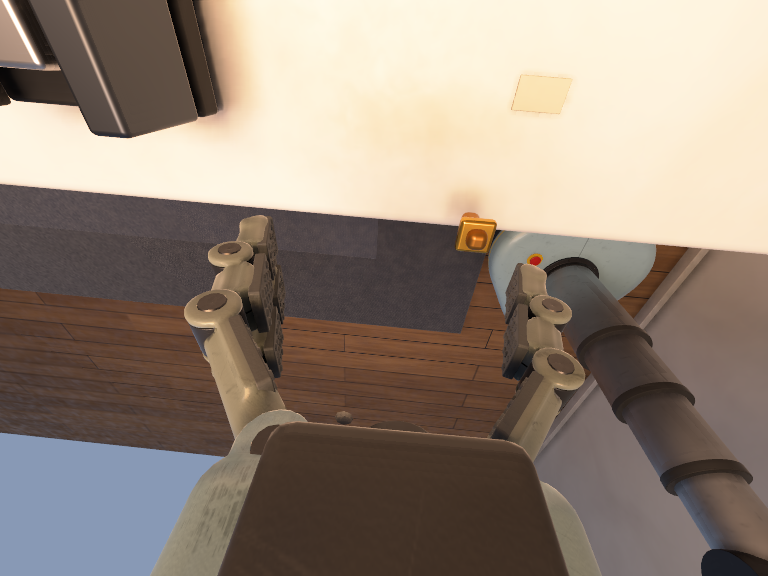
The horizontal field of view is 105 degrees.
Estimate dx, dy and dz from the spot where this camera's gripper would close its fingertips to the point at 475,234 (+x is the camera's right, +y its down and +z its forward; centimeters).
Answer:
(8.4, -4.3, 14.4)

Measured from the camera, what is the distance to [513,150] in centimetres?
33.2

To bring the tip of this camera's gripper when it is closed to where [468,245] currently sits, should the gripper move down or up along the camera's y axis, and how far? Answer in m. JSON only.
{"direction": "up", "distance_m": 0.033}

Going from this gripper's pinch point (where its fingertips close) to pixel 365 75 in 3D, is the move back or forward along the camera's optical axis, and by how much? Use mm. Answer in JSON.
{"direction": "forward", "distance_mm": 155}

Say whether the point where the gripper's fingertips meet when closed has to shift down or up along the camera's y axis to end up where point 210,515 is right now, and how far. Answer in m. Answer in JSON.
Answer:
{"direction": "down", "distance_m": 0.043}

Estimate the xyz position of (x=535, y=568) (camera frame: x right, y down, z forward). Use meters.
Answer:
(0.013, 0.025, 0.026)

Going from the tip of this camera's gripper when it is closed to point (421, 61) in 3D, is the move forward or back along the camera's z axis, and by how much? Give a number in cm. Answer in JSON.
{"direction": "forward", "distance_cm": 14.5}

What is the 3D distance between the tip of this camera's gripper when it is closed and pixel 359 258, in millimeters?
1144

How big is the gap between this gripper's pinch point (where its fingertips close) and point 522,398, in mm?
81

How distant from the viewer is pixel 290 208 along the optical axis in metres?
0.40

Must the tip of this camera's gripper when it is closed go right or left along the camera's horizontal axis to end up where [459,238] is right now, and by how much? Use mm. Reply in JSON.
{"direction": "right", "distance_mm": 72}

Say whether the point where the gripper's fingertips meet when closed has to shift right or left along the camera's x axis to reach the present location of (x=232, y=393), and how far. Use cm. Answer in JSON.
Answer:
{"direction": "left", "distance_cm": 4.0}

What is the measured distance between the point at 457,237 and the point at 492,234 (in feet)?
0.11

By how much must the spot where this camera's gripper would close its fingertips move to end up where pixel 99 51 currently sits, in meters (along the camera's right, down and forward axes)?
(-0.181, -0.137, 0.038)

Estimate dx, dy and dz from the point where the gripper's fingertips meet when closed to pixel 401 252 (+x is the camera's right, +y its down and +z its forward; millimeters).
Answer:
(68, -140, 1100)

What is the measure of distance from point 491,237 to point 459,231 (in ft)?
0.11

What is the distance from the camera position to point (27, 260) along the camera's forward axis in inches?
55.91

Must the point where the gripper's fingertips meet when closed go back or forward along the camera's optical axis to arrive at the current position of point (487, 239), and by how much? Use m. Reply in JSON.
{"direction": "forward", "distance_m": 0.147}

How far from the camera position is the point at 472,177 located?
0.35 meters

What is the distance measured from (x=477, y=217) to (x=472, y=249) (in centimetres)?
4.4
